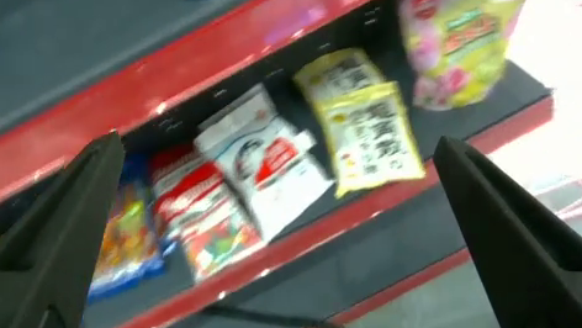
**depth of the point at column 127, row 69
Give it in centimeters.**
28.3 centimetres.

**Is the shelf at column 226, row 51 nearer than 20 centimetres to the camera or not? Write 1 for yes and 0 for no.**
0

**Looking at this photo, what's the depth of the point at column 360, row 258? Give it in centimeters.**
100.2 centimetres.

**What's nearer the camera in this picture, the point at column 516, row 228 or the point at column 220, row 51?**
The point at column 516, row 228.

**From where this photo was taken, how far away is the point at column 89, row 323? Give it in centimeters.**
62.8 centimetres.

